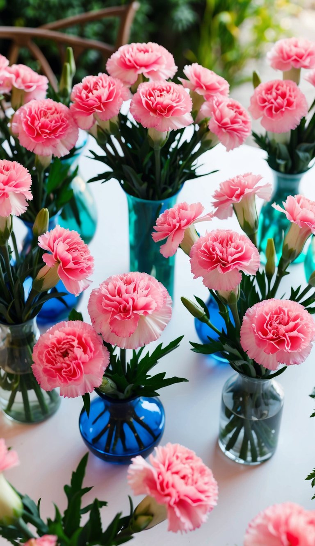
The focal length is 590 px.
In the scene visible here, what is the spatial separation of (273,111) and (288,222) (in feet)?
0.79

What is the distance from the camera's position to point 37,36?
162 centimetres

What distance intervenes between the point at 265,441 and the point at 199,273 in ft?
0.90

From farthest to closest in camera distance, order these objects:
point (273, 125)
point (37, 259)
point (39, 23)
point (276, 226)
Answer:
point (39, 23) → point (276, 226) → point (273, 125) → point (37, 259)

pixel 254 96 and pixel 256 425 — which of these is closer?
pixel 256 425

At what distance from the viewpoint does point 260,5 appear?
3.00m

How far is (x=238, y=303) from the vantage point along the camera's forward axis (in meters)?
0.69

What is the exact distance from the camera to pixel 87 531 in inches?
20.2

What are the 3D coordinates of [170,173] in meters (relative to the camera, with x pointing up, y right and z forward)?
(0.14, 0.02, 0.84)

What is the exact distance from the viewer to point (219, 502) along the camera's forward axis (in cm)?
70

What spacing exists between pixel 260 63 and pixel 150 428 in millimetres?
2729

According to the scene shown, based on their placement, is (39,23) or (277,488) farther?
(39,23)

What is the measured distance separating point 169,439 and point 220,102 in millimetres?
452

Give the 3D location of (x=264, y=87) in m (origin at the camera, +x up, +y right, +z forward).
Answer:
(0.27, 0.15, 0.84)

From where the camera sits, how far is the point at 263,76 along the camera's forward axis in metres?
2.98

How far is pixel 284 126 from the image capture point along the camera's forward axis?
0.82 metres

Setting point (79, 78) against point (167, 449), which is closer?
point (167, 449)

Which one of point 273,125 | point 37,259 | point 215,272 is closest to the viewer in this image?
point 215,272

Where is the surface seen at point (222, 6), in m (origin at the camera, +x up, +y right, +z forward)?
(1.33, 0.33, 2.92)

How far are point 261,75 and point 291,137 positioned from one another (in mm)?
2229

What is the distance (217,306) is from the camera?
0.88 m

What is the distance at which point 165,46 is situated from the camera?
3.13 meters

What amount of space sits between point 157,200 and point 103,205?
1.17 ft
